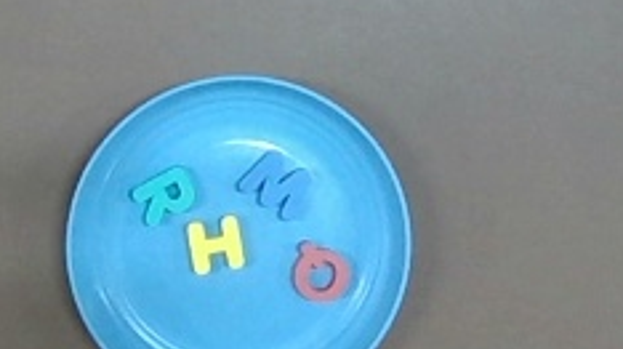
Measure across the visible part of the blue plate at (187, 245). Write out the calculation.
Real size: about 20.1 cm
Edges: (65, 245), (411, 245)
Apparent size = 411 - 65 = 346 px
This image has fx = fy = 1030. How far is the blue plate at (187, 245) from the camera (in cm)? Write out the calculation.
Depth = focal length * real size / apparent size = 1030 * 20.1 / 346 = 59.8 cm
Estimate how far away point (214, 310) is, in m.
0.616
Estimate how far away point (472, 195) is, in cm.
62.2
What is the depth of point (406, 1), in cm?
61.3
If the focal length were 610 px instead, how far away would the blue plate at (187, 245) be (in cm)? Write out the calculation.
Depth = focal length * real size / apparent size = 610 * 20.1 / 346 = 35.4 cm
